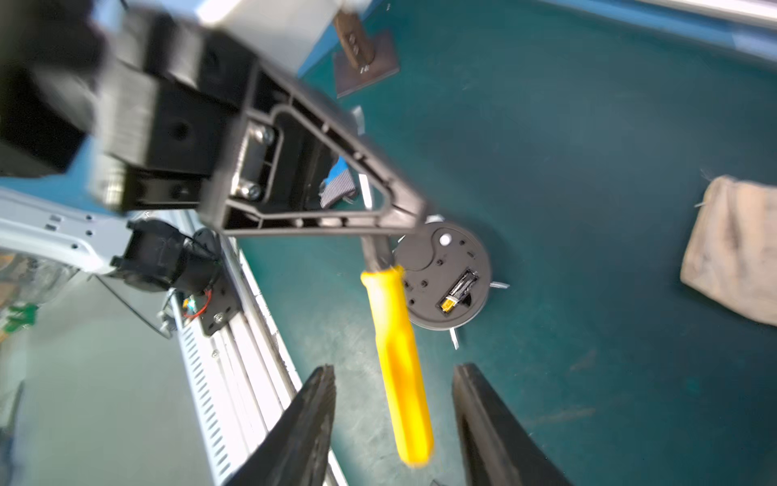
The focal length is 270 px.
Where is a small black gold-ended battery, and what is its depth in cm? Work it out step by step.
Position in the image: (459, 290)
Endpoints: (444, 312), (475, 272)
Span in pixels = sqrt((475 - 444)**2 + (312 - 272)**2) = 51 px
Real span ~ 5.5 cm
Depth = focal length * real span / span in pixels = 270 * 5.5 / 51 = 29.1 cm
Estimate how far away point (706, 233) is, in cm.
28.8
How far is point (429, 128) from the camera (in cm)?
47.2
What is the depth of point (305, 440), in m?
0.070
